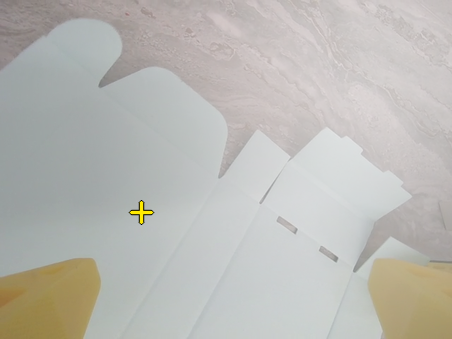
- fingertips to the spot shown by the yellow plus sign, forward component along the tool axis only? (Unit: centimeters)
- 8.7 cm.
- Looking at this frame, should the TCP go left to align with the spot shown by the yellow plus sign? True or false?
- True.
